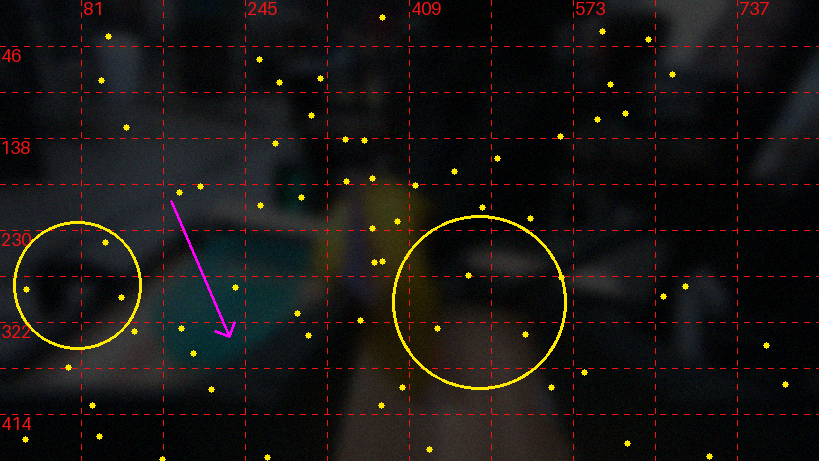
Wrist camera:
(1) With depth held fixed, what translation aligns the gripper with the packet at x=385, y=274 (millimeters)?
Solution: left 17, up 11
